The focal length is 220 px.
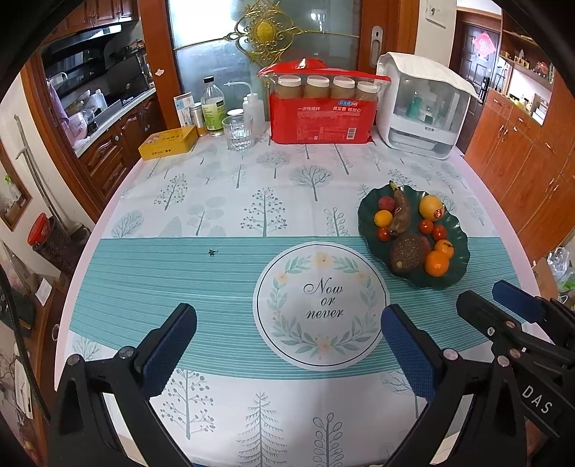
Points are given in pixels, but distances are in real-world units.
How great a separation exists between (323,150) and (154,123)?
185.7 cm

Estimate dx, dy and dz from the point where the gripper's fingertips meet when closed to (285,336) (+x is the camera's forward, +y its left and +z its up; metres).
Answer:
(0.150, 0.000, -0.090)

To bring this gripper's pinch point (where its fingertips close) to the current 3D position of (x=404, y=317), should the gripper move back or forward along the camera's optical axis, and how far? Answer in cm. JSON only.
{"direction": "back", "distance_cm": 4.0}

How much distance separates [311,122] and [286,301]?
441 mm

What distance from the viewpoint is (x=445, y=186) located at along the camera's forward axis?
1.532 ft

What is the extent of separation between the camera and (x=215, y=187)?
1.514 feet

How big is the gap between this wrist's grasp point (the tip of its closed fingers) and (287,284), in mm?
198

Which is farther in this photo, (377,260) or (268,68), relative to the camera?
(268,68)

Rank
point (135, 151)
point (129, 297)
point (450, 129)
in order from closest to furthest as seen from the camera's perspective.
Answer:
point (129, 297) → point (450, 129) → point (135, 151)

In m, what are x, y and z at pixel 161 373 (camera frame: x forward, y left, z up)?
(0.067, 0.050, -0.052)

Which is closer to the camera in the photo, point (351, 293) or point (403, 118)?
point (351, 293)

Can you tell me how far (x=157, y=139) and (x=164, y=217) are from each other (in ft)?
1.130

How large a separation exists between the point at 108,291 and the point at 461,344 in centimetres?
62.9

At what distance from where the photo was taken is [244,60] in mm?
524

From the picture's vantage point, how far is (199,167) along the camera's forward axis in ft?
1.685

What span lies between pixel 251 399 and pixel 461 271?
38.6 cm

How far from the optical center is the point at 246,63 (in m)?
0.531

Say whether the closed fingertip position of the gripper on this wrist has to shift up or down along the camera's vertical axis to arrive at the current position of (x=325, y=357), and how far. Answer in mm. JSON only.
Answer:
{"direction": "down", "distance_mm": 115}

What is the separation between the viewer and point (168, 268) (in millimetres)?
343

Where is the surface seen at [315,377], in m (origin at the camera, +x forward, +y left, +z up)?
(0.246, -0.038, -0.172)

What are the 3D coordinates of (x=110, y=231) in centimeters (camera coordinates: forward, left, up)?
(39.9, 41.5, 2.8)

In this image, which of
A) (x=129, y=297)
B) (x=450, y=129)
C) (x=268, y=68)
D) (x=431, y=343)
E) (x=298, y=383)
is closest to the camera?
(x=431, y=343)

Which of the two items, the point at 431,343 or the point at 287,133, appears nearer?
the point at 431,343

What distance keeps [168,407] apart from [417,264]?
0.416 metres

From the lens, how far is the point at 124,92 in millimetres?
1162

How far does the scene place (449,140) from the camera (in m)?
0.472

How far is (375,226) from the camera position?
0.372 meters
